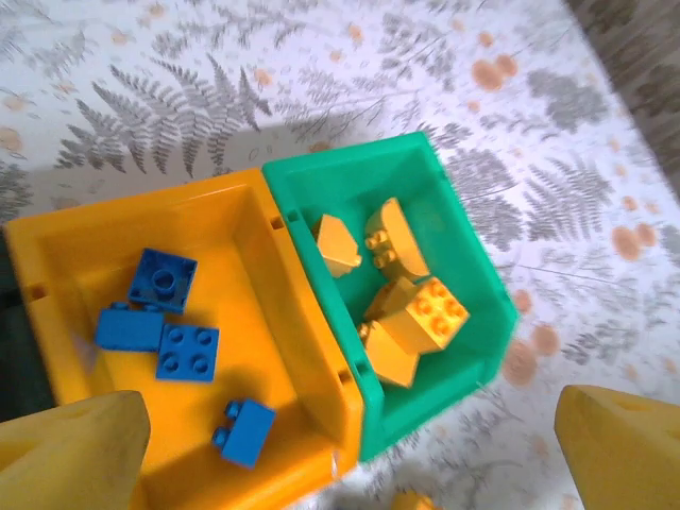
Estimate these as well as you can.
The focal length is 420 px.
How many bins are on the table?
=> Two bins.
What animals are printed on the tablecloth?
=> No animals; it has ferns and other plants.
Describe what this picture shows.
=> An orange bin holding blue toy blocks sits beside a green bin holding yellow-orange toy blocks on a plant-patterned cloth, with yellow gripper fingers at the lower edges.
What's the real length of the green bin at (468, 255), longest dimension? Tell me briefly.
=> About 7.1 inches.
